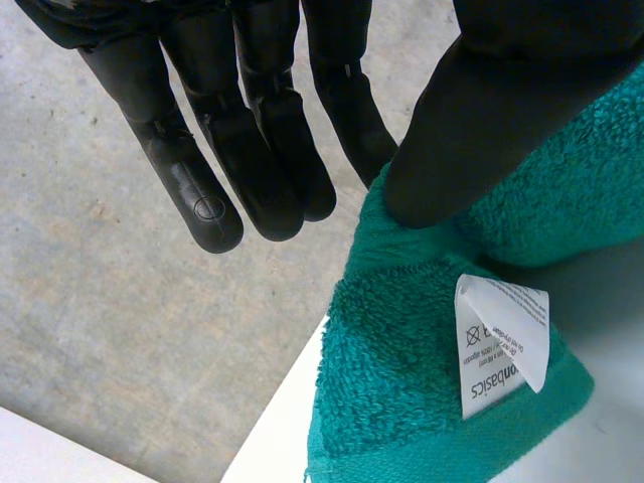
What is the distance between the camera and the spot at pixel (84, 151)?
a) 5.0 inches
b) 11.0 inches
c) 24.0 inches
d) 52.8 inches
c)
i need the depth for the spot at pixel (12, 99)
a) 13.7 inches
b) 4.8 inches
c) 8.1 inches
d) 23.0 inches
d)
How far away does the spot at pixel (242, 410) sit from the point where this was shot?
a) 12.2 inches
b) 58.7 inches
c) 26.8 inches
c)
How far from the spot at pixel (242, 410) is the spot at pixel (84, 151)?
a) 7.0 inches
b) 19.5 inches
c) 9.9 inches
d) 13.9 inches
b)
